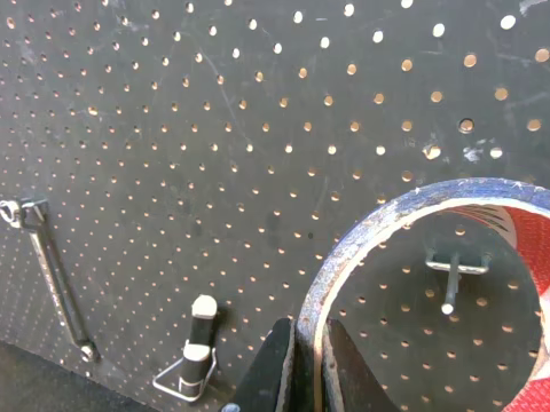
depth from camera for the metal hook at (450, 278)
18.9cm
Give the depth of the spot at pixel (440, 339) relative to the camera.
20.8cm
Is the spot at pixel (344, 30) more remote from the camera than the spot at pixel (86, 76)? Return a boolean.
false
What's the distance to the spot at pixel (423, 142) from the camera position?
18.2cm
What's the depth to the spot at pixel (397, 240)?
20.2cm
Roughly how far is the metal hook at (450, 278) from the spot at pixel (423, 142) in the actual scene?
7.3cm
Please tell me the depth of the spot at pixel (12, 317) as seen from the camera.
51.4cm
